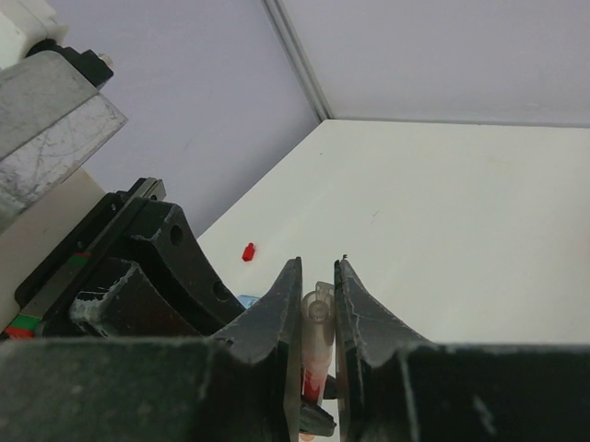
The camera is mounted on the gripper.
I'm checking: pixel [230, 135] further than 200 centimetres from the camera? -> No.
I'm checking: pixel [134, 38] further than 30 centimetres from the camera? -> Yes.
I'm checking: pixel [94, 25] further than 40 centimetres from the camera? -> Yes.
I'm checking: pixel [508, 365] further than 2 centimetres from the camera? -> Yes.
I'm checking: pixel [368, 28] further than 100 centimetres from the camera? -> No.
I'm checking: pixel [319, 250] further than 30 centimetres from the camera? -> Yes.
